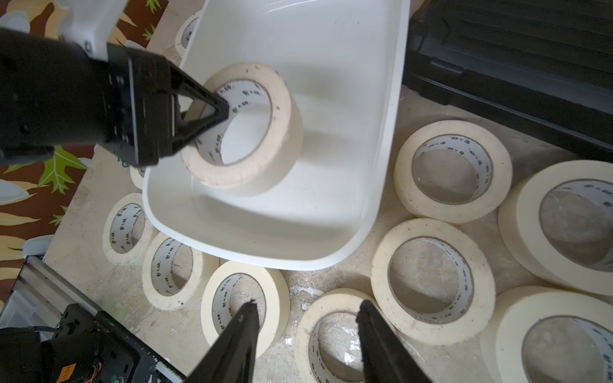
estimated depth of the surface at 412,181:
10.0 in
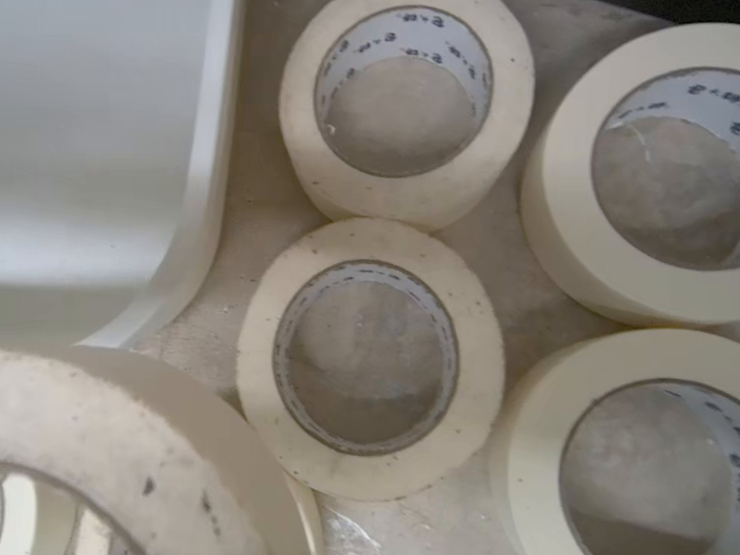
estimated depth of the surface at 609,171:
11.1 in
